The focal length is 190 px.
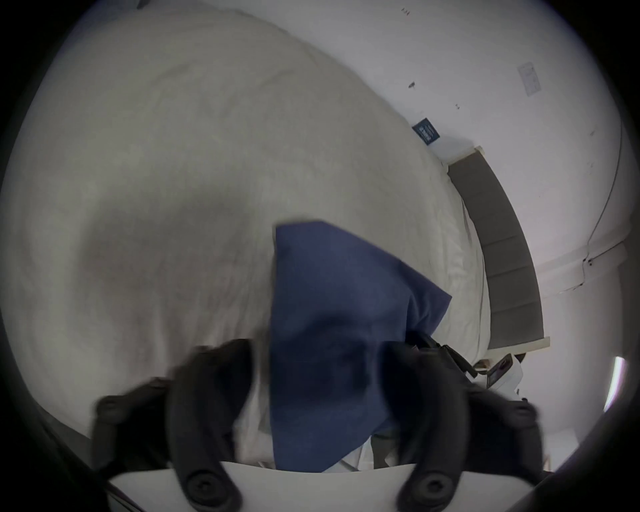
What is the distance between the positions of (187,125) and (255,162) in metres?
0.10

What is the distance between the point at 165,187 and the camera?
0.408 feet

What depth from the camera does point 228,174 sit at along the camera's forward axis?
6.50 inches

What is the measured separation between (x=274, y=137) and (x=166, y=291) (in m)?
0.21

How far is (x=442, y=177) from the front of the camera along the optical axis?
2.215ft

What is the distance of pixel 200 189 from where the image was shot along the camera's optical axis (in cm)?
14.5

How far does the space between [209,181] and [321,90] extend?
375mm

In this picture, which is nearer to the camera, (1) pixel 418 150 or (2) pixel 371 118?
(2) pixel 371 118

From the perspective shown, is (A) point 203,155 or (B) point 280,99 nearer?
(A) point 203,155

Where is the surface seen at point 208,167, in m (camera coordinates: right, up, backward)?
(-0.110, 0.089, -0.153)

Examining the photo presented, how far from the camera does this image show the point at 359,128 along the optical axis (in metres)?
0.36

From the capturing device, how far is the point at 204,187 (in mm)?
148

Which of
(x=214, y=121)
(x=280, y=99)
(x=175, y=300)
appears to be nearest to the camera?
(x=175, y=300)

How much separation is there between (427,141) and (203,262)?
1105mm

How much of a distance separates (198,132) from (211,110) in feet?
0.15

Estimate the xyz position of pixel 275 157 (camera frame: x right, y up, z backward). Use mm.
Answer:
(-54, 120, -205)

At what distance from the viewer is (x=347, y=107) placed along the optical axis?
368mm

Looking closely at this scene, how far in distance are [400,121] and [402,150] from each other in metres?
0.33

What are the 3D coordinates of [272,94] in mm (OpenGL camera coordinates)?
(-79, 265, -229)

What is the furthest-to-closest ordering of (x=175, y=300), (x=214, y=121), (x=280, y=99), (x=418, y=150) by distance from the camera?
(x=418, y=150) > (x=280, y=99) > (x=214, y=121) > (x=175, y=300)

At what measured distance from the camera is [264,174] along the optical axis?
19.1 cm

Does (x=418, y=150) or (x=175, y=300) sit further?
(x=418, y=150)

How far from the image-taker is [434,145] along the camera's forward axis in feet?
2.46
